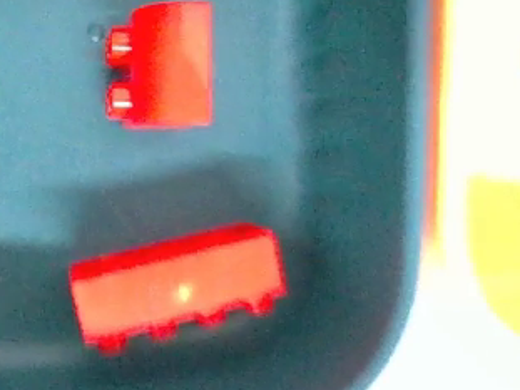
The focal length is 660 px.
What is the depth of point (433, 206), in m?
0.178
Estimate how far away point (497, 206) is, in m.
0.254
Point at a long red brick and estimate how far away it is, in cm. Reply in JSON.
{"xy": [178, 287], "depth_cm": 19.8}
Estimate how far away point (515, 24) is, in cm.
24.5
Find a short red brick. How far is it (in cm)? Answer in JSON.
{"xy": [161, 66], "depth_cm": 17.8}
